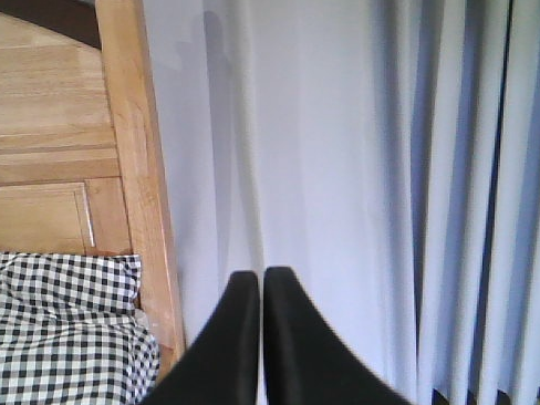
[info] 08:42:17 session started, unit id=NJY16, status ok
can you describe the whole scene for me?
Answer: a wooden panel with a tall post stands on the left, with black and white checkered fabric in front of it. pale, pleated curtains hang across the rest of the view, and the dark tips of a gripper poke in at the bottom.
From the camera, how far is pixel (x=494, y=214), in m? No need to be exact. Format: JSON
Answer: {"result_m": 1.16}
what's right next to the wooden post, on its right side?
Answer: a long pale curtain
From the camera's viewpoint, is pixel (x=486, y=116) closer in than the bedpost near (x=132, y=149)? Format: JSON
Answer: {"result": false}
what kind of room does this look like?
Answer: probably a bedroom
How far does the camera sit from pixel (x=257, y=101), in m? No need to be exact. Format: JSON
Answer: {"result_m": 0.94}
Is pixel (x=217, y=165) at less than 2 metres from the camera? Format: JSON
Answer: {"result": true}
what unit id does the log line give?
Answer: NJY16
